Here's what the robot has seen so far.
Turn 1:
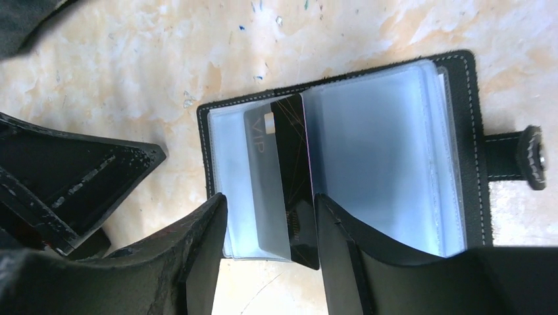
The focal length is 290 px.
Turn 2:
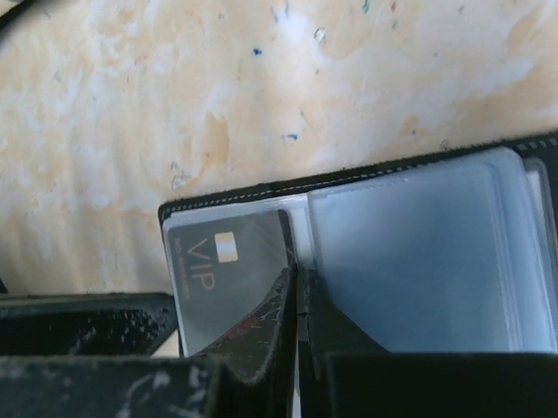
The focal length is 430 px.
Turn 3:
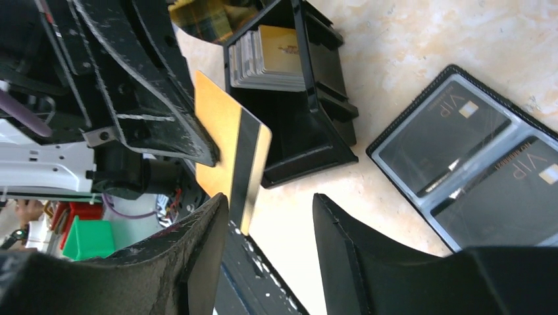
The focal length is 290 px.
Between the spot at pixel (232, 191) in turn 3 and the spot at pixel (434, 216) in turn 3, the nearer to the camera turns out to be the spot at pixel (232, 191) in turn 3.
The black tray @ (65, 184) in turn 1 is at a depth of 15.2 cm.
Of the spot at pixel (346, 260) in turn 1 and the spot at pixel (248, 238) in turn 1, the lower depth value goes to the spot at pixel (346, 260) in turn 1.
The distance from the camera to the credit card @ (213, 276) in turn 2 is 16.6 cm.
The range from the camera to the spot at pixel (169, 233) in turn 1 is 9.0 cm.
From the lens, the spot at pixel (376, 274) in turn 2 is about 13.1 cm away.
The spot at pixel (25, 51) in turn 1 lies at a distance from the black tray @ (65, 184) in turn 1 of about 21.9 cm.
